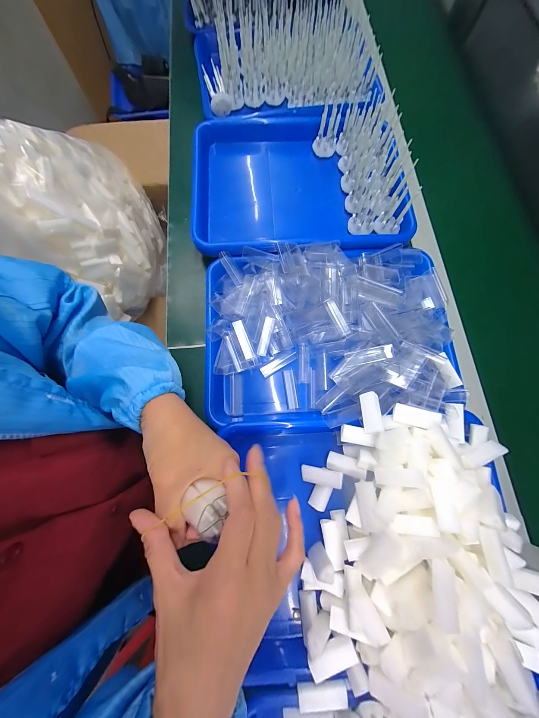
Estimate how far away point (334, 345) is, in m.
0.30
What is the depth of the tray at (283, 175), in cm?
38.9
